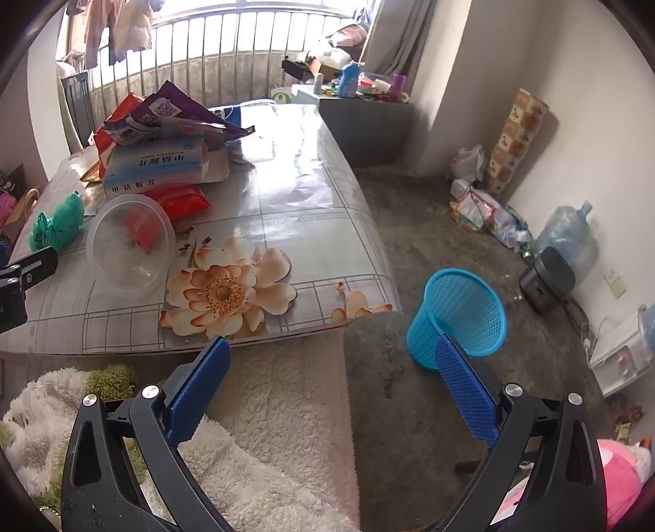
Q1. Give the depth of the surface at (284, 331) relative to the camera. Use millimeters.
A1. 186

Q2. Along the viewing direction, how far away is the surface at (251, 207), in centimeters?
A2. 26.9

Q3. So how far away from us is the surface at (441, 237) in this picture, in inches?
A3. 41.1

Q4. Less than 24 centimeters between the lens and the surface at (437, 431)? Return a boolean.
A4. False

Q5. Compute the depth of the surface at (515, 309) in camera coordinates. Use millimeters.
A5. 847

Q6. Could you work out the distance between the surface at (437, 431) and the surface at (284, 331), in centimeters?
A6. 60.8

